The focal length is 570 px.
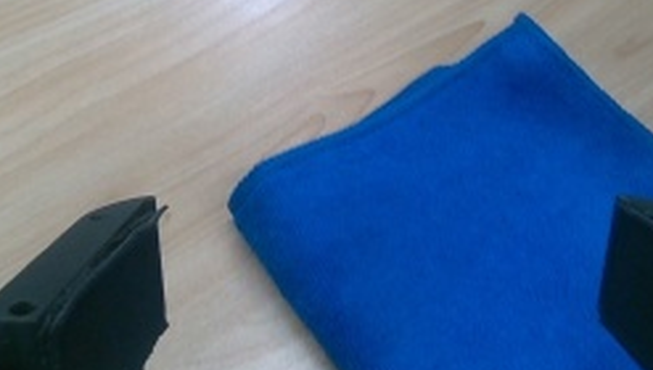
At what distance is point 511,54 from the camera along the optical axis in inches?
9.90

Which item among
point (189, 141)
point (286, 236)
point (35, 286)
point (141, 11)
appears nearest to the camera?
point (35, 286)

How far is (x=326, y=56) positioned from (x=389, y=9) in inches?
1.76

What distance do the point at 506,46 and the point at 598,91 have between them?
4.4cm

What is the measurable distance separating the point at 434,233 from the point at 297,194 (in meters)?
0.052

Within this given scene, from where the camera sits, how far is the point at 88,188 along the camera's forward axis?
0.210 meters

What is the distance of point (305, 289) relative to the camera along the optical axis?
190 mm

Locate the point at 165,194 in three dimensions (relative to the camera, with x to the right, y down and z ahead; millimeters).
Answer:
(-60, 4, 211)

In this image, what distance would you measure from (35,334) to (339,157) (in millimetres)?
165

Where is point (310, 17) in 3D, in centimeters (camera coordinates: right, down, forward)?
(-0.7, -7.8, 26.8)

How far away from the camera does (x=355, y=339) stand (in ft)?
0.599

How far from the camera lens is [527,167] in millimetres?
225

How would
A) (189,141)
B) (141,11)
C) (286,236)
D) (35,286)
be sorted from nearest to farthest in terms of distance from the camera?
(35,286) < (286,236) < (189,141) < (141,11)

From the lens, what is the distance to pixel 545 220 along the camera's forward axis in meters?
0.213

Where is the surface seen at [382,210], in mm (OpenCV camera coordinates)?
(20, 9, 210)

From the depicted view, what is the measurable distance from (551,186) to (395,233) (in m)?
0.066

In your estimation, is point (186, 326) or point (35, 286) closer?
point (35, 286)

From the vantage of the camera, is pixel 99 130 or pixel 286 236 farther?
pixel 99 130

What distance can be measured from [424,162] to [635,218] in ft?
0.433

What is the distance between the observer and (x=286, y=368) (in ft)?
0.588

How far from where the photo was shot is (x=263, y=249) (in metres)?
0.198

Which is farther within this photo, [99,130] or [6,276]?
[99,130]

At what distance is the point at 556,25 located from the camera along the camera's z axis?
10.85 inches
